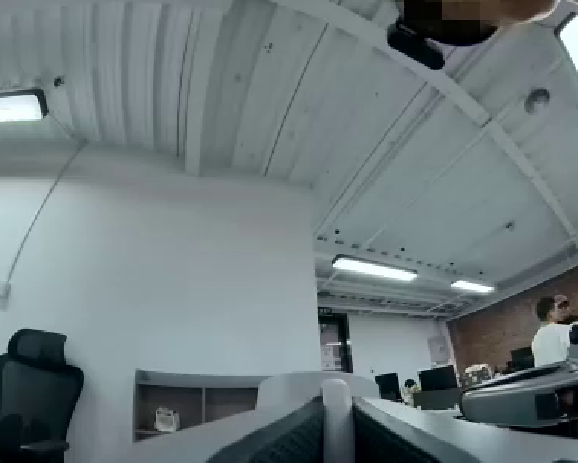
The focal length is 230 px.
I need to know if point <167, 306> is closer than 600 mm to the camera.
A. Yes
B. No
B. No
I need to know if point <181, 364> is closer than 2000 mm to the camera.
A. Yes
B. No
A. Yes
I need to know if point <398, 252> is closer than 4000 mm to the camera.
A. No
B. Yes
B. Yes
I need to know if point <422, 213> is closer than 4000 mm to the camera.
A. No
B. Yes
B. Yes
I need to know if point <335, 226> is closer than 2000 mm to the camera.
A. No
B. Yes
A. No
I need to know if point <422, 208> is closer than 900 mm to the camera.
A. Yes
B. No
B. No
